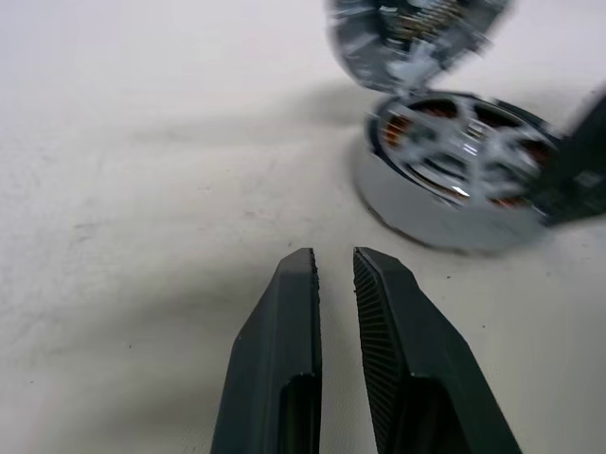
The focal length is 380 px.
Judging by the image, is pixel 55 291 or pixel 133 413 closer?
pixel 133 413

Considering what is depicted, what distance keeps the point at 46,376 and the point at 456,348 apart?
0.110m

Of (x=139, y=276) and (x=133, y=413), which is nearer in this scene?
(x=133, y=413)

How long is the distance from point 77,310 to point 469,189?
5.69 inches

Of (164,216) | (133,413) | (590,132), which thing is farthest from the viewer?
(164,216)

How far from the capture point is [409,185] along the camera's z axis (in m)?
0.141

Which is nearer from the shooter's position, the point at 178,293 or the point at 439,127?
the point at 178,293

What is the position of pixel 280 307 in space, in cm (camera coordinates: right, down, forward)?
(-0.4, 1.5, 6.9)

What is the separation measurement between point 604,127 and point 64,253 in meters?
0.189

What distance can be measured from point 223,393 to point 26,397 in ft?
0.258

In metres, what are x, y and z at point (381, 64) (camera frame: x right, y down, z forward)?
(0.034, -0.071, 0.161)

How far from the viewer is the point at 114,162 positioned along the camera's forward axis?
0.568ft

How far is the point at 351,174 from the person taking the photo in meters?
0.177

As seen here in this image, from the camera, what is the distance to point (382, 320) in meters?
0.070

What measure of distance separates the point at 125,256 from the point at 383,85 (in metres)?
0.131

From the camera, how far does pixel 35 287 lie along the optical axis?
0.126 meters

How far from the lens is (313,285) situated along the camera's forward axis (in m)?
0.076

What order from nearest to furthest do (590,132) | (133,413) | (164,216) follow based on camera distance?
(133,413) < (590,132) < (164,216)

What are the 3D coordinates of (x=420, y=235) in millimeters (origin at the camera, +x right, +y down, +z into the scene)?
(47, 3, 148)

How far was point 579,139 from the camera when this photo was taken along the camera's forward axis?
0.123 meters

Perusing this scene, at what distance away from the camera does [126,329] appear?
4.60 inches

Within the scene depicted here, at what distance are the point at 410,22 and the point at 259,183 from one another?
0.090 meters

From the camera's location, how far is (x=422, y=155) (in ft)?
0.500
